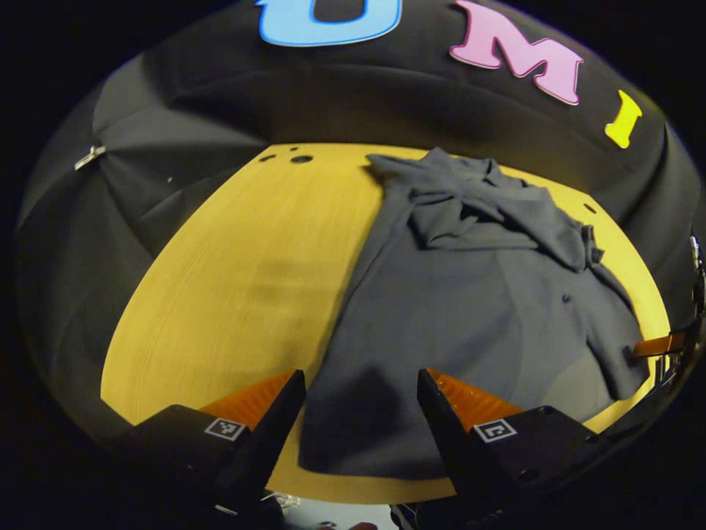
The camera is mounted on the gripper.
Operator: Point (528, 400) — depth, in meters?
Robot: 0.138 m.
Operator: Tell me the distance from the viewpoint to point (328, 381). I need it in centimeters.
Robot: 17.0 cm.
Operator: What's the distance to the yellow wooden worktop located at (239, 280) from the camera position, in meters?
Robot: 0.249 m.
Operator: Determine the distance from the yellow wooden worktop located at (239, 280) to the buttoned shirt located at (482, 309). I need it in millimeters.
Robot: 270 mm.
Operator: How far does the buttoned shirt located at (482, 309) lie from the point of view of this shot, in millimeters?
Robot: 215 mm.
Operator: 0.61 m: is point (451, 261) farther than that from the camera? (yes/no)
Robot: No.
